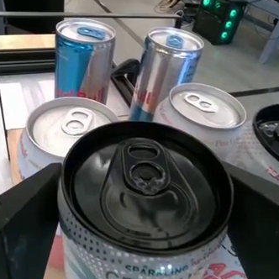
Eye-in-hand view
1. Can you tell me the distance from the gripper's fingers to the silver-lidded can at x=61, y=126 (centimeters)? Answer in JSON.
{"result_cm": 6.2}
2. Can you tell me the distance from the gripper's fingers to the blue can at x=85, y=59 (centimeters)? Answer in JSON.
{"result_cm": 14.4}
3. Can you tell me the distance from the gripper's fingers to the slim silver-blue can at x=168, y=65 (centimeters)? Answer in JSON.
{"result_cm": 15.4}
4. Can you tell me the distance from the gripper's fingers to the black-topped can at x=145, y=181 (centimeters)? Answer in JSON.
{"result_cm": 1.9}
